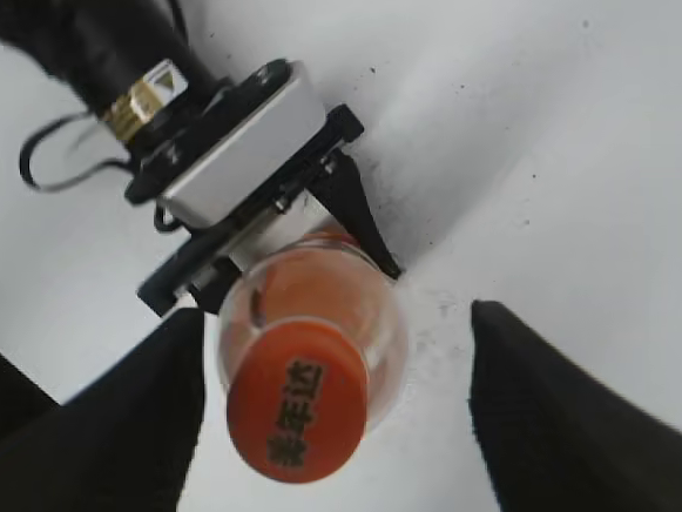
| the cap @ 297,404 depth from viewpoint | 4.5 inches |
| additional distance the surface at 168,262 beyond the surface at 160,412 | 7.9 inches |
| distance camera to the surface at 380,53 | 13.5 inches |
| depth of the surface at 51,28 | 9.8 inches |
